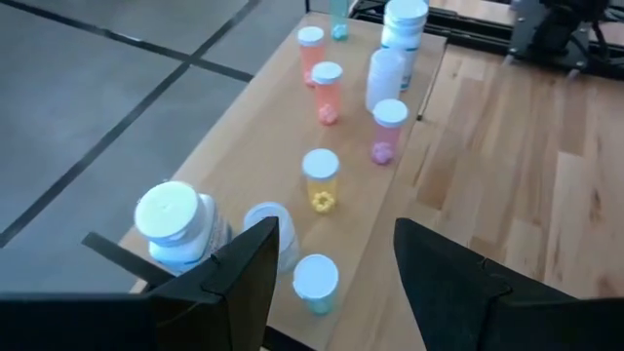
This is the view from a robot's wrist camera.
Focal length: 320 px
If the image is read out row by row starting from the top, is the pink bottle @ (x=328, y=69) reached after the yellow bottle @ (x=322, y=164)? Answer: no
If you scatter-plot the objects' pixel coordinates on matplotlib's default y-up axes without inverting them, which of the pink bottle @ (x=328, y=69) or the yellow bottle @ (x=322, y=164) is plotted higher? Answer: the yellow bottle
